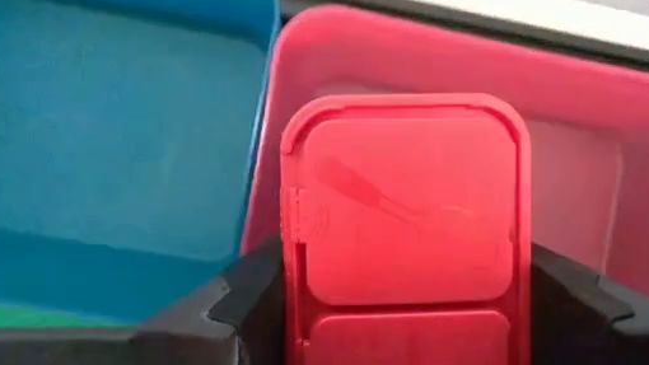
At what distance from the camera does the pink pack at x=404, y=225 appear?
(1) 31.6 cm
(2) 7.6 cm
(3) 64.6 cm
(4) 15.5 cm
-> (2)
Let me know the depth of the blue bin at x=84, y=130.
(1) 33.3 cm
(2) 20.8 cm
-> (2)
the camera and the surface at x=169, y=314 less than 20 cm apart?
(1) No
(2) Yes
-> (2)
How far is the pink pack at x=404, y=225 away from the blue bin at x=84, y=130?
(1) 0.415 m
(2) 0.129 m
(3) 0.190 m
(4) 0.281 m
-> (3)
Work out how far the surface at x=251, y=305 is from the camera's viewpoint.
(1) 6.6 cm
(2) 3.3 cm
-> (1)
